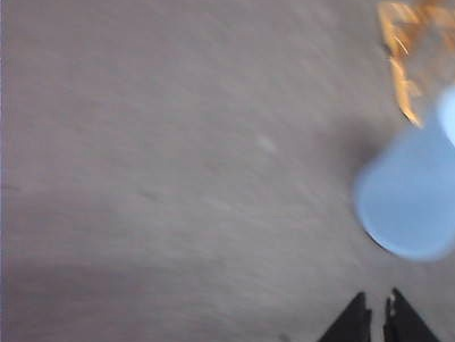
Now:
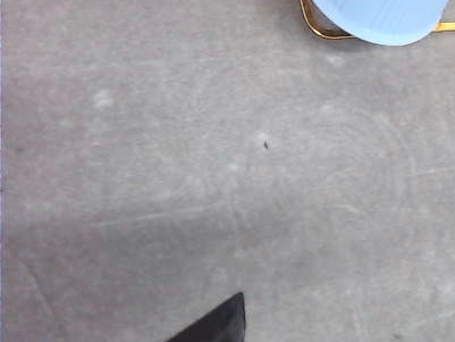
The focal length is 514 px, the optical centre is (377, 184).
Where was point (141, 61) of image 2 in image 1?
[291, 119]
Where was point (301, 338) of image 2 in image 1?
hidden
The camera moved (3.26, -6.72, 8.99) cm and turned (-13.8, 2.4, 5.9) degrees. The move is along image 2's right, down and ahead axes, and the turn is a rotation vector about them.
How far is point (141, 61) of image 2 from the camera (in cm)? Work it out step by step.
Match in image 1: (291, 119)
Lens distortion: small
Corrected for the turn = (291, 119) rotated by (13.8, -2.4, -5.9) degrees = (249, -3)
Shift in x = 249 - 141 = 108 px
Pixels from centre = 249 - 377 = -128 px
Depth = (focal length · move right - pixels from centre · move ahead) / shift = (514 · 3.26 - (-128) · 8.99) / 108 = (1675.64 - (-1150.72)) / 108 = 2826.36 / 108 = 26.2 cm
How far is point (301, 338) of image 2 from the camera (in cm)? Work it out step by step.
Match in image 1: hidden, so can't triangulate
Depth ≈ 25.4 cm
